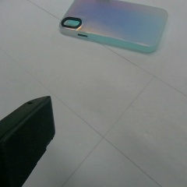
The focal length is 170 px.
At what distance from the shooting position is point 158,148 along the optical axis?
16.1cm

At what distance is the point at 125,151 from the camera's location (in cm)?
16.8

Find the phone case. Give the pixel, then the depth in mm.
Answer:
[115, 22], 232 mm

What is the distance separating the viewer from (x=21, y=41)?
271mm

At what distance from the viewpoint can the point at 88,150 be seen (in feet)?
0.585

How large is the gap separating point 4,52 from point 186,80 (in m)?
0.255

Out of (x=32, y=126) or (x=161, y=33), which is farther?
(x=161, y=33)

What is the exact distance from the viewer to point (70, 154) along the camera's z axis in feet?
0.596

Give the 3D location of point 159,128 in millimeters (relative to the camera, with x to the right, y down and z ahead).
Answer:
(69, 36, 169)

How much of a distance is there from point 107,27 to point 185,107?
146mm

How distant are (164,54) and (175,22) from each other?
0.195 ft

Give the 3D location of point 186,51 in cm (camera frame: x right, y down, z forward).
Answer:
(11.7, -5.4, 19.8)

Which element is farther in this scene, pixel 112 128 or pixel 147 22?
pixel 147 22

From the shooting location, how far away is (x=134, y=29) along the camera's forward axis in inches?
8.69

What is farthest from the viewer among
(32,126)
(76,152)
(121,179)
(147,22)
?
(147,22)

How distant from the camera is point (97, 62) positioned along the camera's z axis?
0.223 m

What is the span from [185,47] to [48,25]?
0.671 feet

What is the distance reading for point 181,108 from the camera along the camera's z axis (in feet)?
0.560
